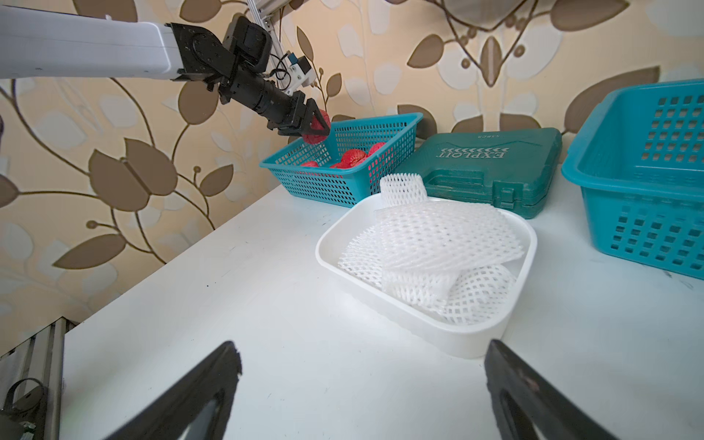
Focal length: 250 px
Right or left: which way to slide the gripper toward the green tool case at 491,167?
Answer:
Right.
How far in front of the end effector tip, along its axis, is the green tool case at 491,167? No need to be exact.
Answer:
About 0.31 meters.
